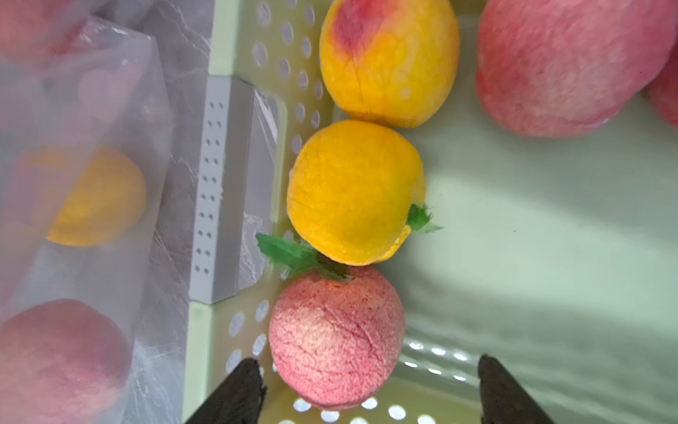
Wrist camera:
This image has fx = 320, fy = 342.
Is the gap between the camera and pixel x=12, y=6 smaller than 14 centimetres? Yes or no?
No
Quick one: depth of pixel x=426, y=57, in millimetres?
It's about 117 millimetres away.
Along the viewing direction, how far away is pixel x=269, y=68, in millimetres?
It's about 133 millimetres away.
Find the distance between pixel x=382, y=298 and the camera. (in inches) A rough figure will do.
Roughly 6 inches.
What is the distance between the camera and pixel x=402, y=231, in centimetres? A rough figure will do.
Roughly 14 centimetres.
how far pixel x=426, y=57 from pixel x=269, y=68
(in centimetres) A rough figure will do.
That's roughly 6 centimetres.
